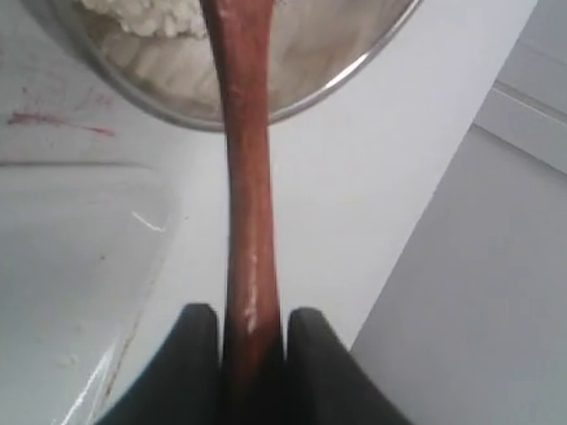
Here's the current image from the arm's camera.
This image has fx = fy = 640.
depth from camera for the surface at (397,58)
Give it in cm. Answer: The camera is 36.2cm from the surface at (397,58).
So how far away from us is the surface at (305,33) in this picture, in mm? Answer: Depth: 184mm.
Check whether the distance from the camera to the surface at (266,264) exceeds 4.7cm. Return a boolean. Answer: true
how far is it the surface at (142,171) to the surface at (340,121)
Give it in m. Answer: approx 0.137m
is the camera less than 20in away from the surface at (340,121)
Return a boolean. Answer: true
